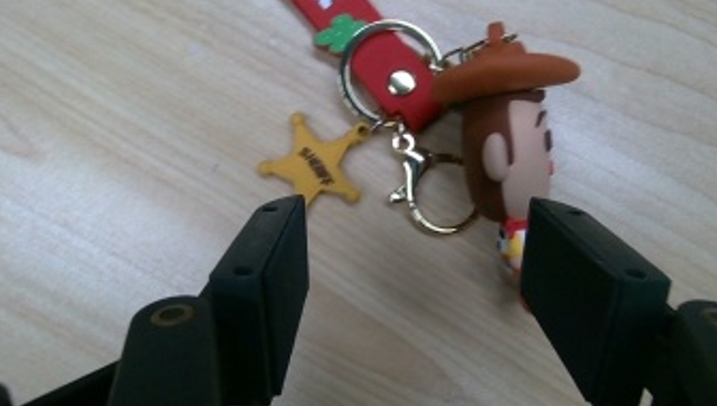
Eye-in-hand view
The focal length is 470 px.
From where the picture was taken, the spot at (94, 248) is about 13.4 cm away.
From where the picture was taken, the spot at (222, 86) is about 13.6 cm away.
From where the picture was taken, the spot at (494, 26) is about 11.6 cm away.
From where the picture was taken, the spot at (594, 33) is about 14.1 cm away.
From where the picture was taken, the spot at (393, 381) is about 13.5 cm away.
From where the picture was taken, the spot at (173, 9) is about 13.7 cm away.
